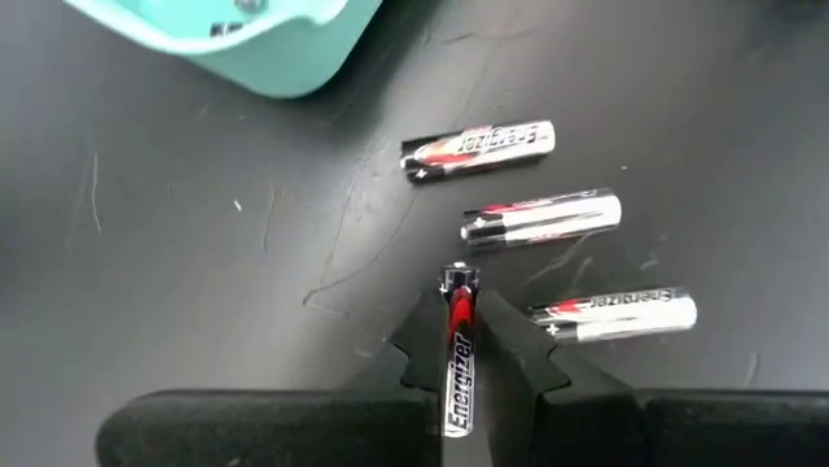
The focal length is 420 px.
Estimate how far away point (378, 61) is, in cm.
15.3
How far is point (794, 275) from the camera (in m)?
0.147
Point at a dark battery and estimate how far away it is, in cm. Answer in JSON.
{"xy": [482, 148], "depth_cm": 14.2}
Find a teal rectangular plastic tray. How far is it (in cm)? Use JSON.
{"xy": [283, 53], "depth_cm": 12.1}
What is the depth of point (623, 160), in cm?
14.9
